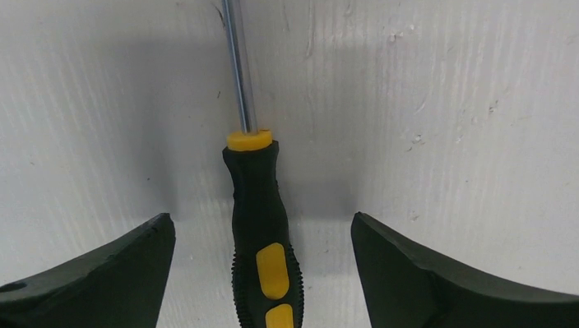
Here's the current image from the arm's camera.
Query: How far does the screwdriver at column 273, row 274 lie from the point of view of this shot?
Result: Roughly 5.4 inches.
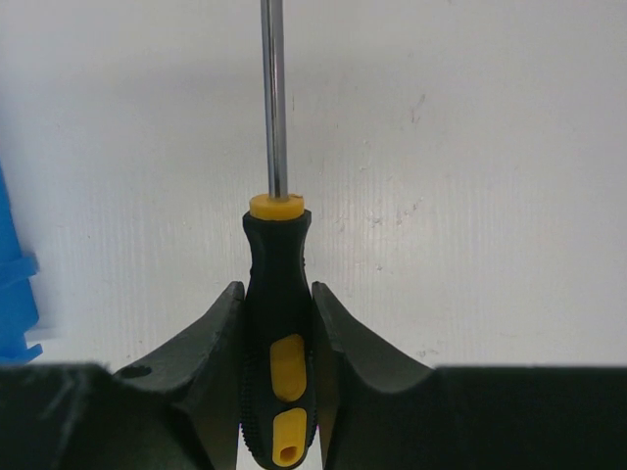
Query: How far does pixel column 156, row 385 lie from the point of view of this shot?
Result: Roughly 1.3 inches.
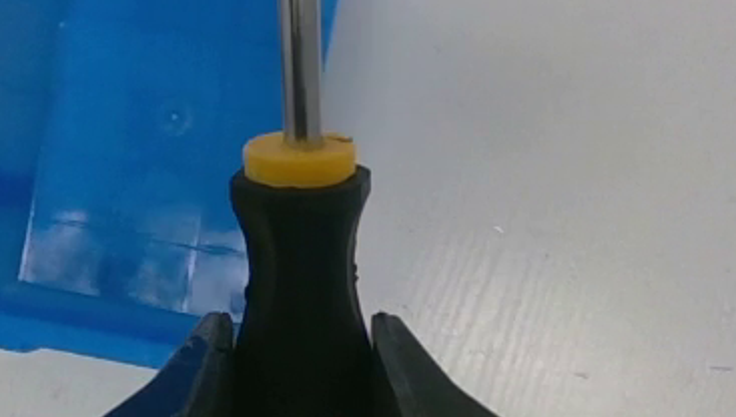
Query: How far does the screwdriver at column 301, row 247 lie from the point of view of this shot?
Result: Roughly 4.7 inches.
